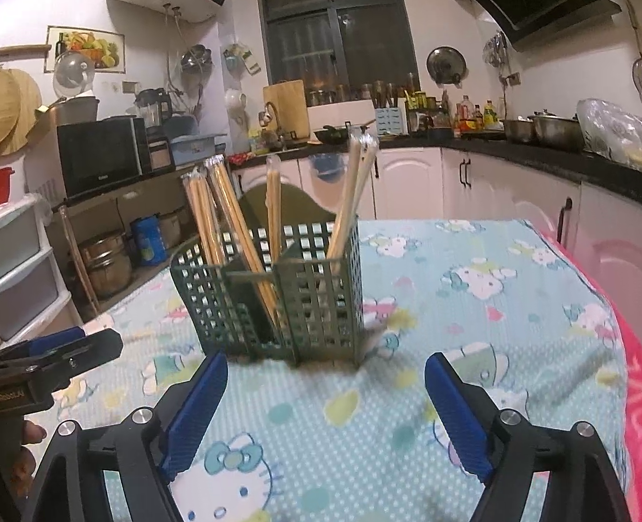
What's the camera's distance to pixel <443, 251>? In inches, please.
18.3 inches
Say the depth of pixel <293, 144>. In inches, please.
81.7 inches
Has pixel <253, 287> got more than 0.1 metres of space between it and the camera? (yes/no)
yes
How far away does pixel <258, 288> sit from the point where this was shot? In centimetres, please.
25.5 centimetres
